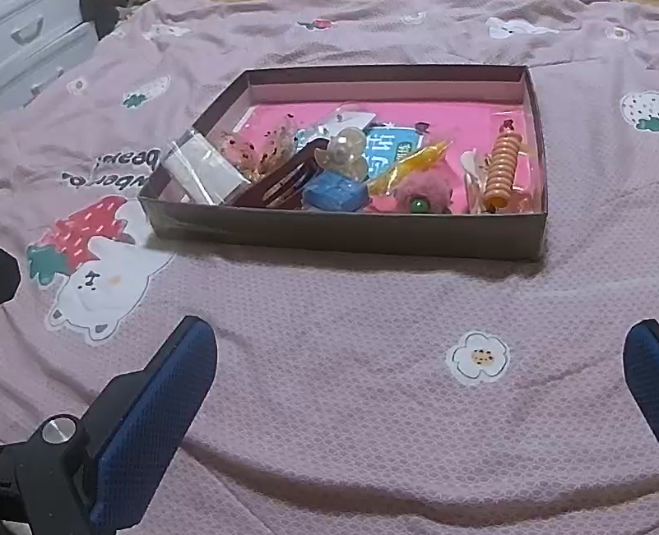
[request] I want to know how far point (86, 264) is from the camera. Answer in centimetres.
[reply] The camera is separated from point (86, 264) by 38.2 centimetres.
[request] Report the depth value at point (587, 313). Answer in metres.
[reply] The distance from the camera to point (587, 313) is 0.267 metres.
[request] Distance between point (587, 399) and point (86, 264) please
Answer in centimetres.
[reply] The distance from point (587, 399) to point (86, 264) is 36.8 centimetres.
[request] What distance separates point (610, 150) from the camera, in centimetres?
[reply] Measured from the camera, point (610, 150) is 35.6 centimetres away.
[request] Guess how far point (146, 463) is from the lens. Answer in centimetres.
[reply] Point (146, 463) appears at a camera distance of 8.7 centimetres.
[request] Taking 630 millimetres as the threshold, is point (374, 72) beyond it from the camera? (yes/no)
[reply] No
